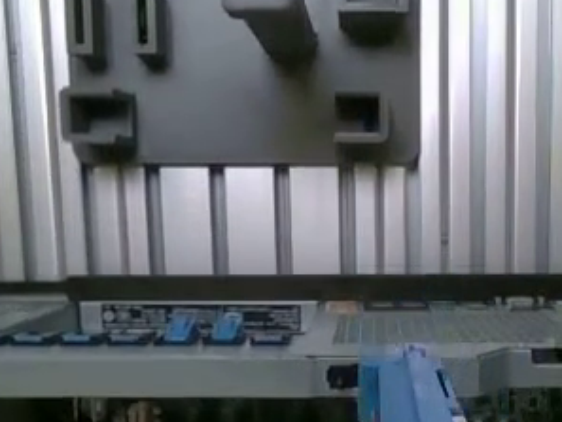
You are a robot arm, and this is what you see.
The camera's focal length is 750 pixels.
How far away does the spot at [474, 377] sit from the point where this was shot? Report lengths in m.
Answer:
Roughly 0.284 m.
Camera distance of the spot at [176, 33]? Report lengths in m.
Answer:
Roughly 0.459 m.
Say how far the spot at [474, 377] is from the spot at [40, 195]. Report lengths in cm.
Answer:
Roughly 30.2 cm.
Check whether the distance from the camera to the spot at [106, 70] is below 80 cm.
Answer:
Yes.
